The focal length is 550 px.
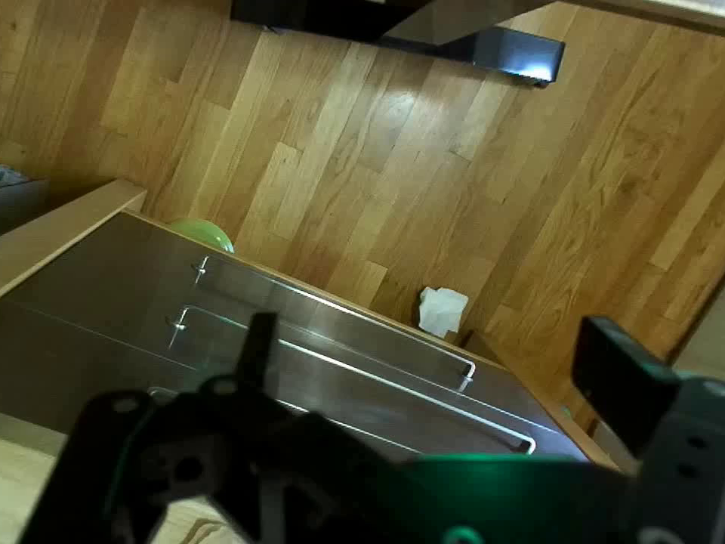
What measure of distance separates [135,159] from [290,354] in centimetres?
67.2

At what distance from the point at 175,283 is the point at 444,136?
74.0 centimetres

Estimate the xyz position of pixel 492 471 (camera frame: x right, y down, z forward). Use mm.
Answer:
(22, 34, 96)

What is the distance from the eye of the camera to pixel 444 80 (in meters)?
1.24

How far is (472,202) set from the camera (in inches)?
52.38

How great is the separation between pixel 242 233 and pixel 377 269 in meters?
0.33

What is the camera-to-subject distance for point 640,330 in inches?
59.74

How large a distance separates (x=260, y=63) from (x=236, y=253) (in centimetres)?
42.3

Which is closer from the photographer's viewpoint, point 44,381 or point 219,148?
point 44,381

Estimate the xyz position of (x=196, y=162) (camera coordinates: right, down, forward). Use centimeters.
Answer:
(-36.9, -24.4, 120.7)

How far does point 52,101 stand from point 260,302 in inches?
27.21

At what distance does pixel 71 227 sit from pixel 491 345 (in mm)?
923

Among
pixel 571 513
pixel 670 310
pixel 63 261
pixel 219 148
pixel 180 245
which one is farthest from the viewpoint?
pixel 670 310

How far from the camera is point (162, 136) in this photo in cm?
118.1

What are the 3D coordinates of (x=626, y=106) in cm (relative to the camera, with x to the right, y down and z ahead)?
(59.9, -37.9, 131.8)

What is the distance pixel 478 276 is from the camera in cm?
138.8

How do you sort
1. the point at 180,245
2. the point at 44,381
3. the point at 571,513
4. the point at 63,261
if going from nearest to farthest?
1. the point at 571,513
2. the point at 44,381
3. the point at 63,261
4. the point at 180,245

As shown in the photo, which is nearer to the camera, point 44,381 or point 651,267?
point 44,381

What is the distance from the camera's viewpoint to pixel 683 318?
4.988 feet

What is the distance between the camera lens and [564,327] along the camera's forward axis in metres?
1.47

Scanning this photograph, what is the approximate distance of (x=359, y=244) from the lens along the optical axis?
1316mm

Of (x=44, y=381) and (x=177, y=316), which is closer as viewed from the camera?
(x=44, y=381)

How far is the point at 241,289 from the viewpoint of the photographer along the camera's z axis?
88.6cm
